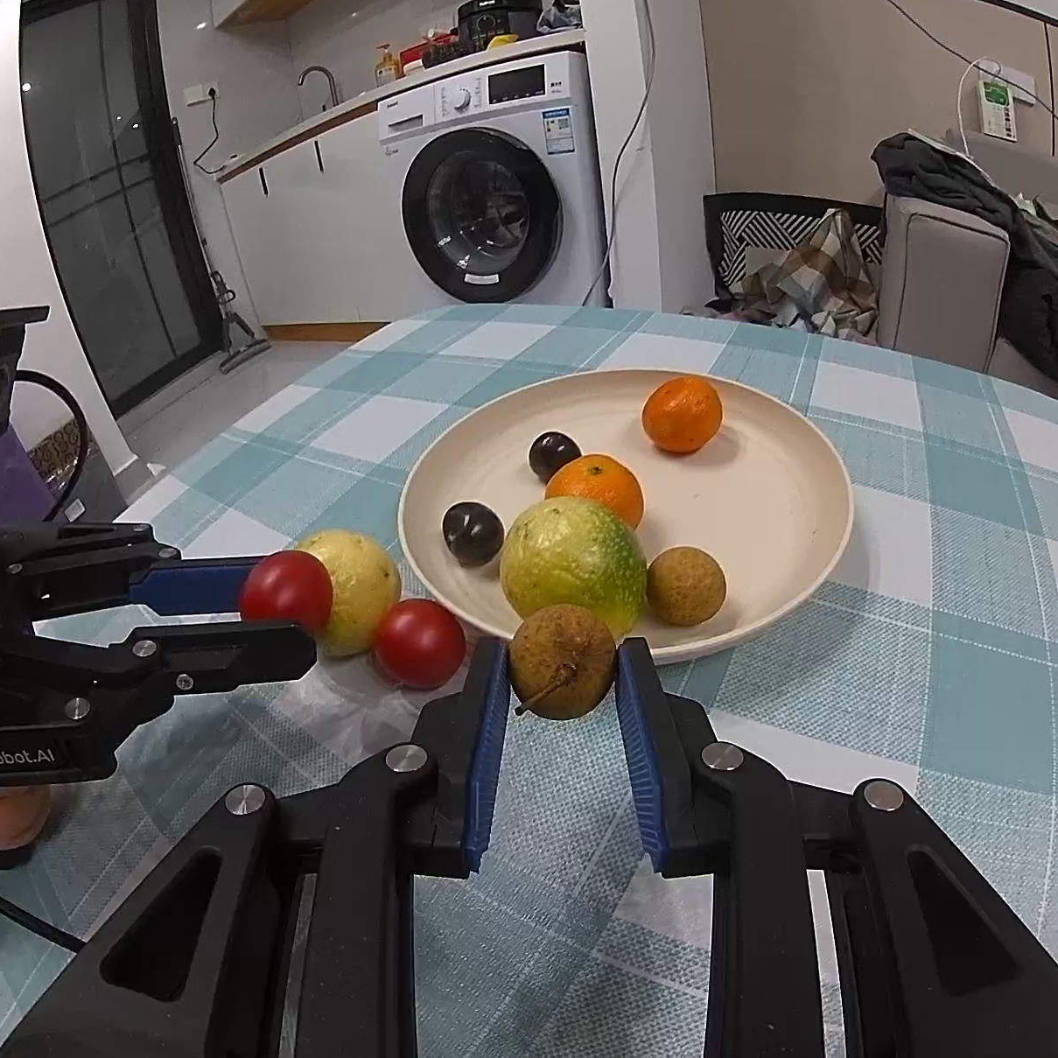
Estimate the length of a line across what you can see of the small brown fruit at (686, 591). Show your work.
Real size: about 2.7 cm
Edges: (686, 547), (686, 626)
Size in pixels = 626 - 547 = 79 px
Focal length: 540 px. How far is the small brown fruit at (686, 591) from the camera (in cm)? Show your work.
Distance from the camera = focal length * real size / size in pixels = 540 * 2.7 / 79 = 18.5 cm
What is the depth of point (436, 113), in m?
1.015
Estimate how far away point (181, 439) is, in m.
1.551
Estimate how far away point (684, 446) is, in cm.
26.1
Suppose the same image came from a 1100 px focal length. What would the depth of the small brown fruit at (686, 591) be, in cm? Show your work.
Distance from the camera = focal length * real size / size in pixels = 1100 * 2.7 / 79 = 37.6 cm
